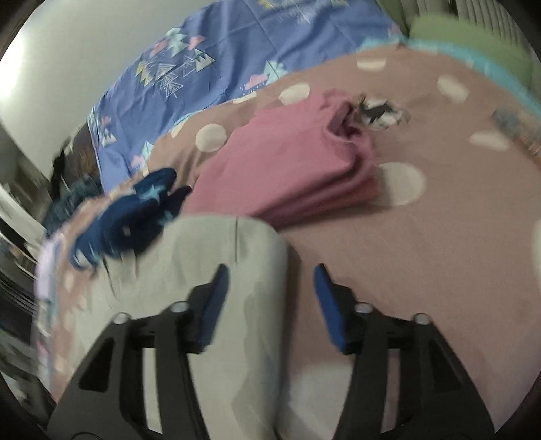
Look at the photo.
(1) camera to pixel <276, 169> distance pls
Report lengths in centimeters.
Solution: 17.9 cm.
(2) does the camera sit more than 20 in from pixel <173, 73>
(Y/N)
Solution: Y.
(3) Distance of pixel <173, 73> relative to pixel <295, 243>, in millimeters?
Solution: 844 mm.
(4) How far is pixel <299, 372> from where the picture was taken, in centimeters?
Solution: 9.6 cm.
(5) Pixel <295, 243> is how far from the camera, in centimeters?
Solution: 15.6 cm.
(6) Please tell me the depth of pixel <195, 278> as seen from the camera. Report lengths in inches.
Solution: 6.4 in.
